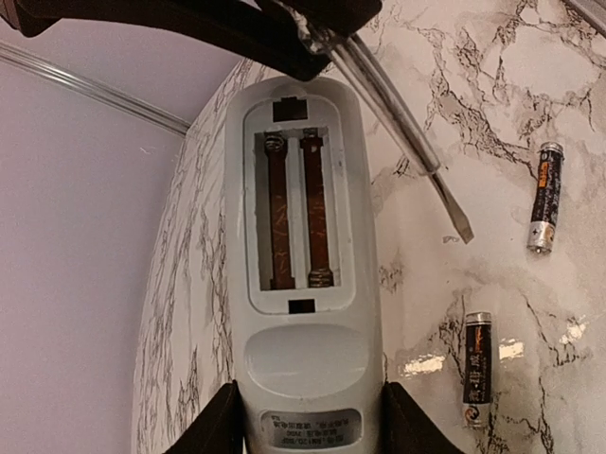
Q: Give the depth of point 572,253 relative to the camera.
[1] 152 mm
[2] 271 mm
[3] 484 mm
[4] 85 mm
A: 4
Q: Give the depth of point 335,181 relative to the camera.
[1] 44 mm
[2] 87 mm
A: 2
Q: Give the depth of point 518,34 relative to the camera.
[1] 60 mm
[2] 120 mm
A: 2
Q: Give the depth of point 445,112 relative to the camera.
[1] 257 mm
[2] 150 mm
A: 2
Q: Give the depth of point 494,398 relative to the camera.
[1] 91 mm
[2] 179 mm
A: 1
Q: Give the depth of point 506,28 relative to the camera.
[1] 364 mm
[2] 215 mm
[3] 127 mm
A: 3
